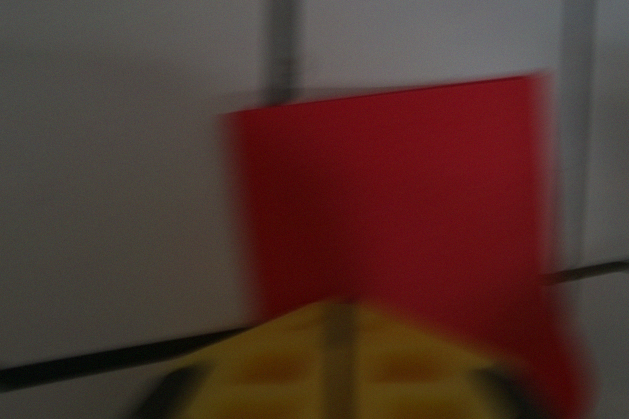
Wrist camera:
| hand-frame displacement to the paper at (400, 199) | right 1 centimeter, then up 2 centimeters, then forward 2 centimeters |
